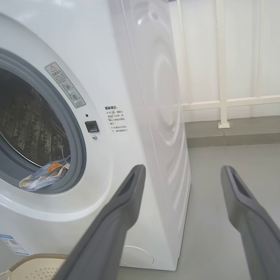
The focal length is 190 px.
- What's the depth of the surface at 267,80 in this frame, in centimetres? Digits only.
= 104.9
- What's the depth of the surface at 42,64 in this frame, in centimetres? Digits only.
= 36.8
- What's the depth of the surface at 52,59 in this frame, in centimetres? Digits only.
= 35.6
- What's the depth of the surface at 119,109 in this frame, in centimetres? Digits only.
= 33.3
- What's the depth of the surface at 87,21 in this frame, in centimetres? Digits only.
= 28.9
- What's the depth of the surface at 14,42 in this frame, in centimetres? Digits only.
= 36.4
